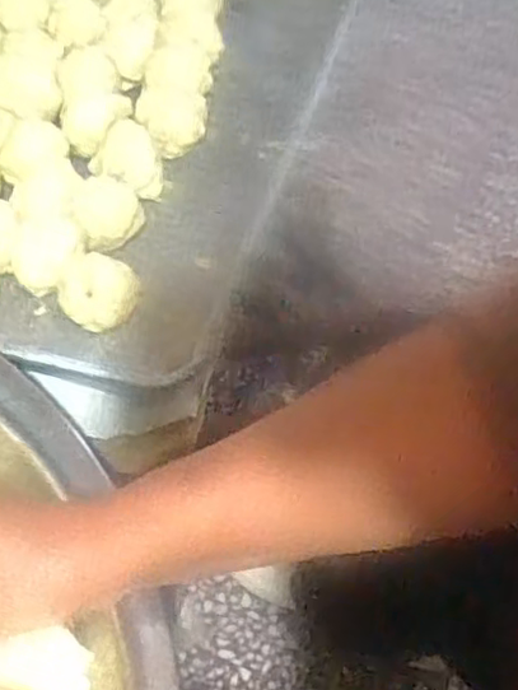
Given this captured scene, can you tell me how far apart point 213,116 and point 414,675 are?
1.735 ft

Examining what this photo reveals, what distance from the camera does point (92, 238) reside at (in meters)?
0.55

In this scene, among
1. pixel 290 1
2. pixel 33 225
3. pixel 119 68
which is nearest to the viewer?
pixel 33 225

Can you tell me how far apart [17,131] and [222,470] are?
0.38 m

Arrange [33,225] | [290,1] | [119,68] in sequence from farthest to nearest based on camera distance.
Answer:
[290,1]
[119,68]
[33,225]

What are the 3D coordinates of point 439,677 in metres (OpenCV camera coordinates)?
(0.171, 0.316, 0.769)

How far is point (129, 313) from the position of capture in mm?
518

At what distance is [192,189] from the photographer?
2.054 feet

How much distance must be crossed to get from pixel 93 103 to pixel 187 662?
49.7cm

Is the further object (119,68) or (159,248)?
(119,68)

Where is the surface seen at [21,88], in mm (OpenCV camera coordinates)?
(-178, -188, 628)

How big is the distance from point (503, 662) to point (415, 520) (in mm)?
526

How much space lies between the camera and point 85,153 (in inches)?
24.37

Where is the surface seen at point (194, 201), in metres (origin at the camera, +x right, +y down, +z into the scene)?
(-0.049, -0.101, 0.617)

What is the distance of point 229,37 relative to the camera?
721 millimetres

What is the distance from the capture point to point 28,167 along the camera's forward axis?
594 millimetres

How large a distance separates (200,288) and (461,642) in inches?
18.30

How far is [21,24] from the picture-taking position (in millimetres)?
674

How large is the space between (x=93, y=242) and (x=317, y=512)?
28.3cm

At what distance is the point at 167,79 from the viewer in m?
0.66

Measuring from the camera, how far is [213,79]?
2.198 feet

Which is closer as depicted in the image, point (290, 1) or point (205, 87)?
point (205, 87)
